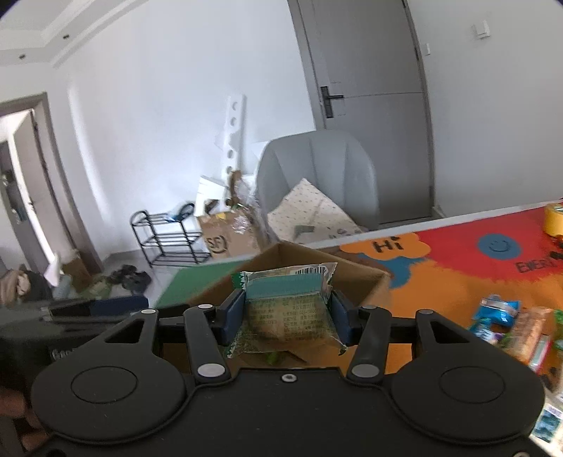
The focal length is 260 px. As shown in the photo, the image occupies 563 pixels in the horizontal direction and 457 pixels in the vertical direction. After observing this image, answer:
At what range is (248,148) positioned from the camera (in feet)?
6.00

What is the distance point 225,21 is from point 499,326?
217.2 centimetres

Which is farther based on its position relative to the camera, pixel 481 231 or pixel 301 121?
pixel 301 121

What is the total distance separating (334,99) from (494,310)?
1.76 m

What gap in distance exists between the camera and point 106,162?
193.5cm

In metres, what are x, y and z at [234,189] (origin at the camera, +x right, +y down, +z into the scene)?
(-0.375, -0.291, 1.756)

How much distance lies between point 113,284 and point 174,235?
801mm

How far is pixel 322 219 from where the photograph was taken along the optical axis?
1.01m

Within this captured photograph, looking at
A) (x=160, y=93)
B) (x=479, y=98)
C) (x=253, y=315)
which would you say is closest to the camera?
(x=253, y=315)

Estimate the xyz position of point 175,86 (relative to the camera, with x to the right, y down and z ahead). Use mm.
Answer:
(-881, -1115, 1653)

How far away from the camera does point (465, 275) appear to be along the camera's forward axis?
1.113 ft

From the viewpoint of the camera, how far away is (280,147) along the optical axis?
3.491 feet

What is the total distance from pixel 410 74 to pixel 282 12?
1036 mm

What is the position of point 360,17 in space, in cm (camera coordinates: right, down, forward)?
(50.8, -153.8, 136.0)

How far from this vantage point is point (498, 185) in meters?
1.00

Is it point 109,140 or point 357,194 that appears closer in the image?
point 357,194

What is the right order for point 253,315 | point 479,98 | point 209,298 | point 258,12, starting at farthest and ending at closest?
point 258,12 > point 479,98 > point 209,298 > point 253,315

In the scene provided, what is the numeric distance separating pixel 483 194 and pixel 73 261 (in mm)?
3428

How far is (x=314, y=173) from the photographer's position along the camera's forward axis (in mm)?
1073

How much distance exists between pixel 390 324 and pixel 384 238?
440 millimetres

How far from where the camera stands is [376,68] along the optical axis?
1.54 metres

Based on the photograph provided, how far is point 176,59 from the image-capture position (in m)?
1.55

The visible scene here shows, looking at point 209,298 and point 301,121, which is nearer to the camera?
point 209,298
